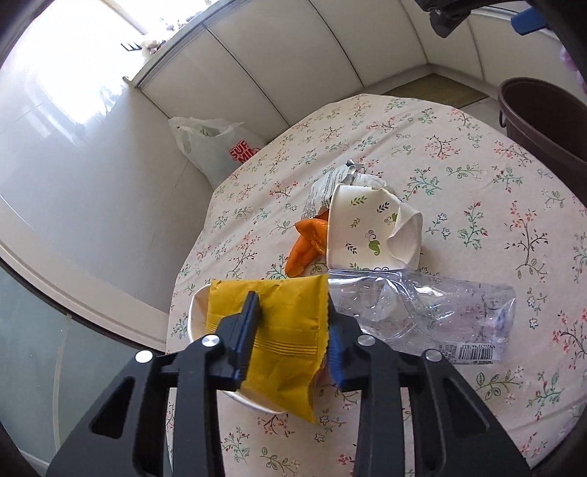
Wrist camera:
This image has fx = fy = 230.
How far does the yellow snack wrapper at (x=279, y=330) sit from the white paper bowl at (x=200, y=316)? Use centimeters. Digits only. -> 11.7
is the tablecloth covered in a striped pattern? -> no, it's floral
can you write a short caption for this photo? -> a black gripper reaches over wrappers and other litter on a table.
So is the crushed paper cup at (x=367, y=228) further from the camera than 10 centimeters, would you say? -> yes
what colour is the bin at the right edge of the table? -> it's dark brown.
